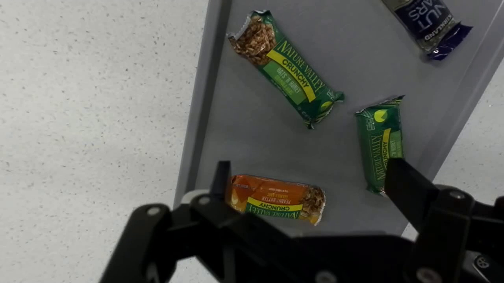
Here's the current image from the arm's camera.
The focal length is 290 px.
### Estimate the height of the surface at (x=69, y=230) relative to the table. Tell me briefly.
Measured up from the table, the surface at (x=69, y=230) is at 0.0 cm.

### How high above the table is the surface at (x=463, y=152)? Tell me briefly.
The surface at (x=463, y=152) is 0.0 cm above the table.

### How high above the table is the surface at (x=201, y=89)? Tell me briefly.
Measured up from the table, the surface at (x=201, y=89) is at 1.8 cm.

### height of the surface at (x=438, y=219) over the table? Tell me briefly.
The surface at (x=438, y=219) is 23.3 cm above the table.

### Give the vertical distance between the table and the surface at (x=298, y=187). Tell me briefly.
The surface at (x=298, y=187) is 1.9 cm above the table.

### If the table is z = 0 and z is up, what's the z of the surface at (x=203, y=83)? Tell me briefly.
The surface at (x=203, y=83) is 1.9 cm above the table.

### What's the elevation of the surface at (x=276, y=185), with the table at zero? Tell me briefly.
The surface at (x=276, y=185) is 2.1 cm above the table.

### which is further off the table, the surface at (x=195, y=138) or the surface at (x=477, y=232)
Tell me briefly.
Of the surface at (x=195, y=138) and the surface at (x=477, y=232), the surface at (x=477, y=232) is higher.

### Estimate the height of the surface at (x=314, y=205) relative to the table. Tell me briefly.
The surface at (x=314, y=205) is 2.1 cm above the table.

